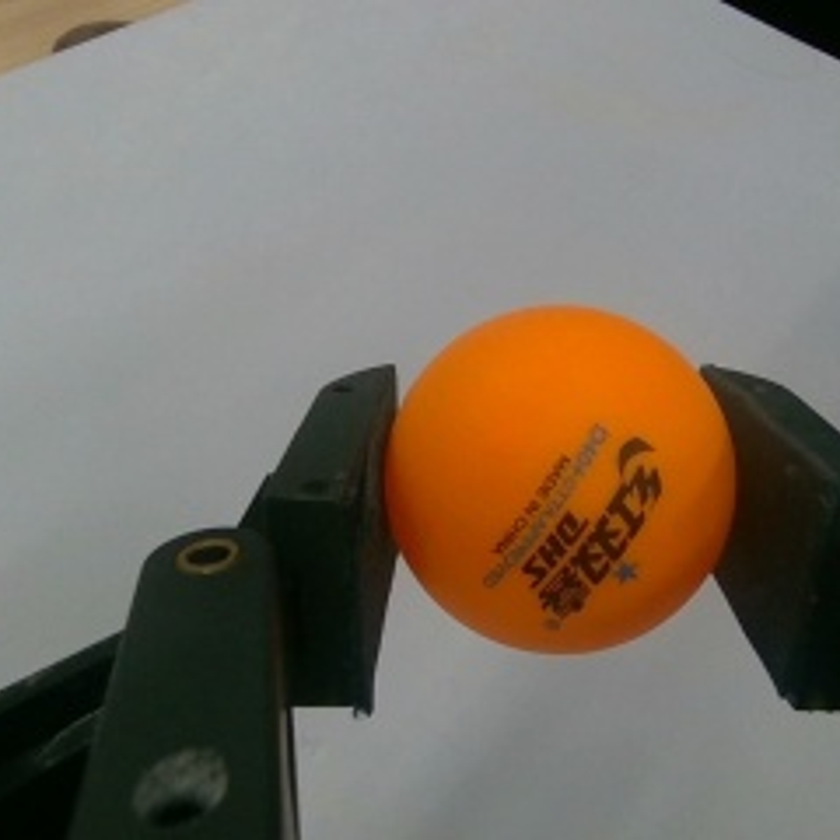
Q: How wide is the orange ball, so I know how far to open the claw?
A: 1.6 inches
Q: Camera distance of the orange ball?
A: 3.2 inches
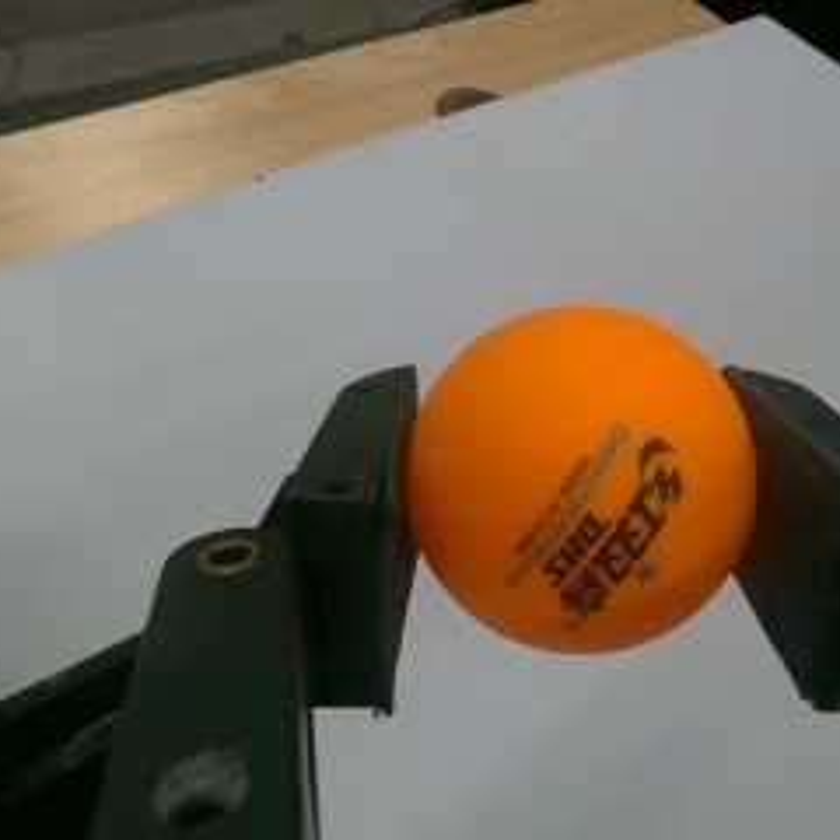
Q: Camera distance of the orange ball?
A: 3.2 inches
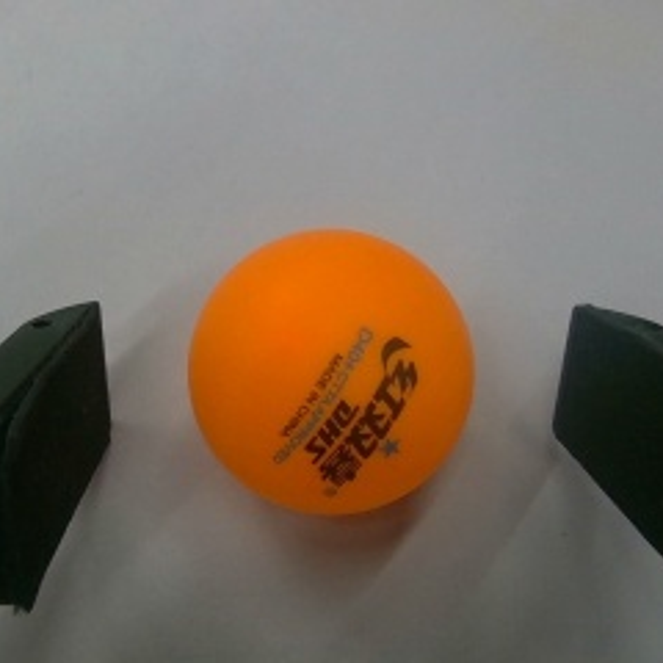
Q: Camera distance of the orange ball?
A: 2.7 inches
